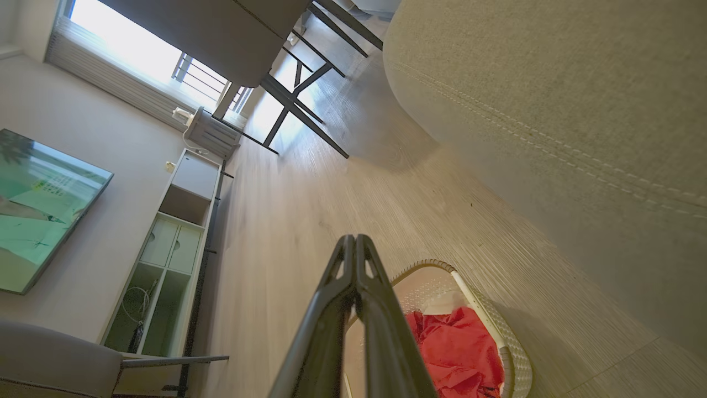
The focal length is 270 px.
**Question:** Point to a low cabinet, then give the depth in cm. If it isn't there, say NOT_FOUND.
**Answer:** (x=177, y=243), 177.8 cm

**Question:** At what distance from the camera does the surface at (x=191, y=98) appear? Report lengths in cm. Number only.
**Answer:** 333.5

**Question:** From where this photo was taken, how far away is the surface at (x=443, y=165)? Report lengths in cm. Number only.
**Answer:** 68.1

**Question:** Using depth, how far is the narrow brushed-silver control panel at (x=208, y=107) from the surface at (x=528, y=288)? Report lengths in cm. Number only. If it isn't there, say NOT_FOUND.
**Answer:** NOT_FOUND

